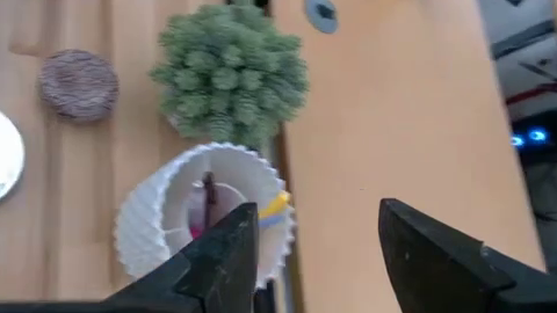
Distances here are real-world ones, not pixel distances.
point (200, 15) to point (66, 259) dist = 242 millimetres
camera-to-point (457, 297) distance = 66 millimetres
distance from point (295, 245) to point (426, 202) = 301 millimetres
